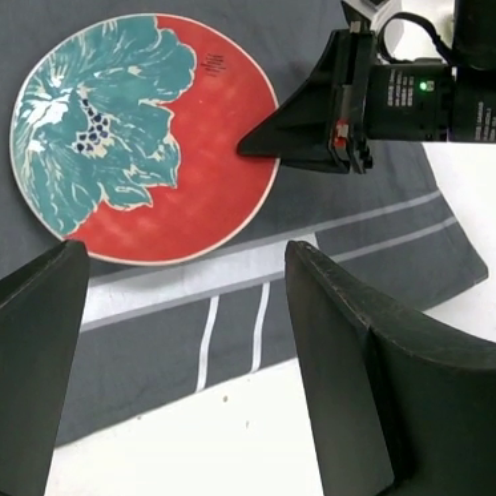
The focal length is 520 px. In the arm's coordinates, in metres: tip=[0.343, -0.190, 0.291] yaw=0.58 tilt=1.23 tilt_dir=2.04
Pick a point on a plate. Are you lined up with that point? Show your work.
Plate: at (140, 140)
Spot straight below the gripper: (95, 325)
Error right in the image ~ 0.028 m
Error up in the image ~ 0.152 m
Image right, in the arm's axes = (cos(yaw), sin(yaw)) = (cos(0.58), sin(0.58)) = (0.836, 0.548)
Image up, in the arm's axes = (-sin(yaw), cos(yaw)) = (-0.548, 0.836)
Move = error right * image right + error up * image up = 0.028 * (0.836, 0.548) + 0.152 * (-0.548, 0.836) = (-0.060, 0.142) m
Target = tip + move = (0.343, -0.190) + (-0.060, 0.142) = (0.283, -0.048) m
Length of the move = sqrt((-0.060)**2 + 0.142**2) = 0.154 m
Lined up (within 0.02 m)? 0.154 >= 0.02, so no
